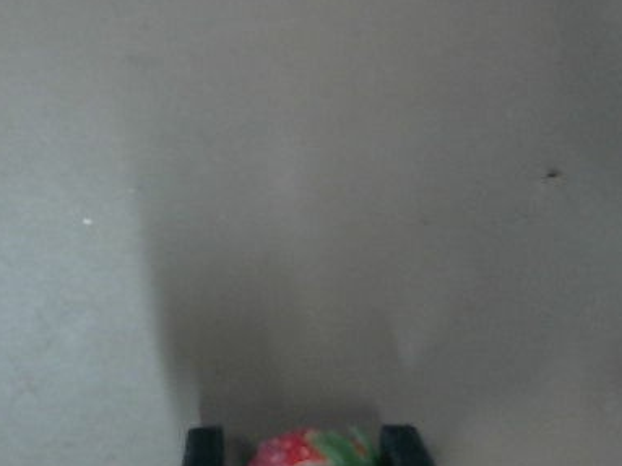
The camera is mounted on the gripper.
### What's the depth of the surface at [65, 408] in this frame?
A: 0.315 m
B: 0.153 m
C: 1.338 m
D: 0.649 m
B: 0.153 m

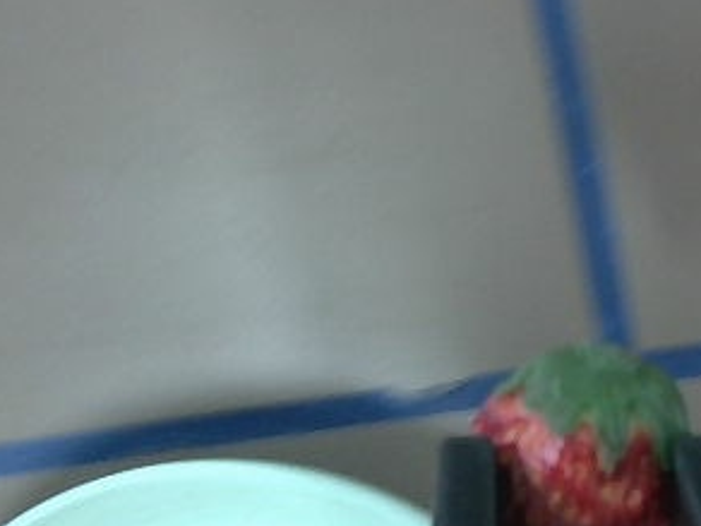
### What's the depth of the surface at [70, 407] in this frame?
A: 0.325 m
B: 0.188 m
A: 0.325 m

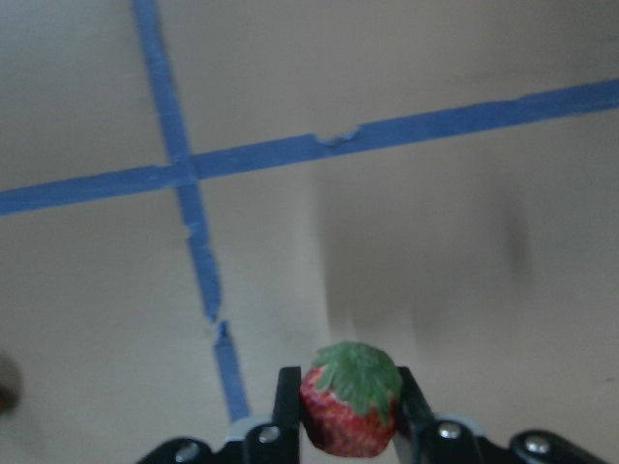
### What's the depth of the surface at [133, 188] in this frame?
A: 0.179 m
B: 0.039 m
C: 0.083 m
A: 0.179 m

